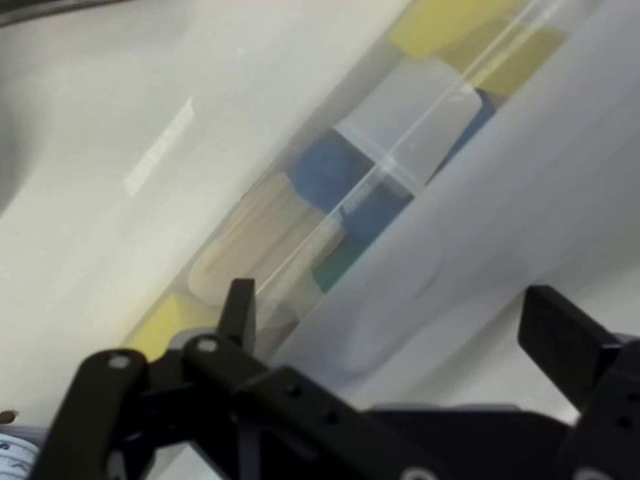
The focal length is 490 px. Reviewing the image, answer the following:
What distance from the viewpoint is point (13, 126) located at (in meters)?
0.176

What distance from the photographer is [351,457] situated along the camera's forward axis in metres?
0.073

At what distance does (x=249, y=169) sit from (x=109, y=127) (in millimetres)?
63

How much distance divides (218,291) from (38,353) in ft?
0.337

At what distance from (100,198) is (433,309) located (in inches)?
5.73

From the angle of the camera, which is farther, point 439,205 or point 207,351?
point 439,205

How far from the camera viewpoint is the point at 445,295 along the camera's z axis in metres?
0.159

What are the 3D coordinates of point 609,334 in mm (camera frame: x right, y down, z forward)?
(72, 24, 127)

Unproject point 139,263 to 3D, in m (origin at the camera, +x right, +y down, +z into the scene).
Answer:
(-0.089, 0.012, 0.236)

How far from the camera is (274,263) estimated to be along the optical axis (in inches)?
9.52

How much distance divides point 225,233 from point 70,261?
72mm

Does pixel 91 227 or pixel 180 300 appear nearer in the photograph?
pixel 91 227

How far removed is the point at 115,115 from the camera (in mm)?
188

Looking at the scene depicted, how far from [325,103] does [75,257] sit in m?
0.134

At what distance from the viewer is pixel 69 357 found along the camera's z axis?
260mm

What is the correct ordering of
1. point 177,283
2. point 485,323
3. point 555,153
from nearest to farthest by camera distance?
point 555,153 < point 485,323 < point 177,283

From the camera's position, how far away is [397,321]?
15.9 cm

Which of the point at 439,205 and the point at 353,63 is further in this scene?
the point at 353,63

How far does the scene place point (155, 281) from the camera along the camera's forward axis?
0.803 ft

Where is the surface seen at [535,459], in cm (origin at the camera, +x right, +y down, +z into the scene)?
(3.6, 3.7, 8.5)

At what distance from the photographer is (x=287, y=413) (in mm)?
85

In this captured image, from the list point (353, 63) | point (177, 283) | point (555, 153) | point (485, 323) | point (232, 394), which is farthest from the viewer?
point (177, 283)

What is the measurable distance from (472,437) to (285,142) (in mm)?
160
